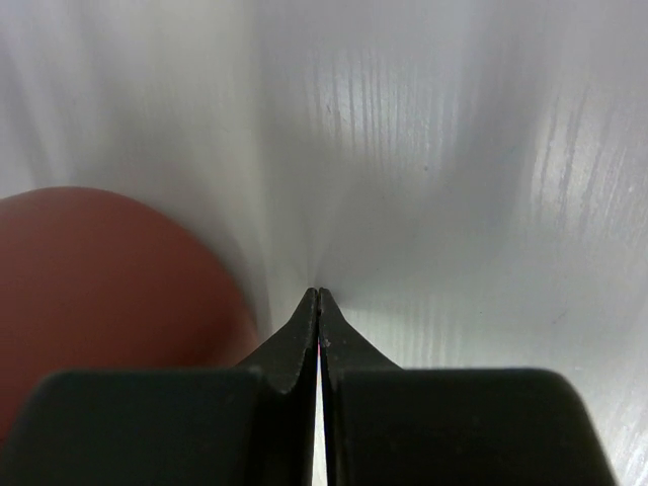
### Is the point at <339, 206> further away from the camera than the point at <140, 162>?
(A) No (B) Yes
(A)

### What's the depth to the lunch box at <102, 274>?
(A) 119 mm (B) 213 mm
(A)

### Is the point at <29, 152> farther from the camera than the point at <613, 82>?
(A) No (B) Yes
(B)

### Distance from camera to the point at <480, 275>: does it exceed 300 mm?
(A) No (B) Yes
(A)

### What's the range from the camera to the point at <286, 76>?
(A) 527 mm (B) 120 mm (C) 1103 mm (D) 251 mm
(B)

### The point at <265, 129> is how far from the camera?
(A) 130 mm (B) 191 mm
(A)

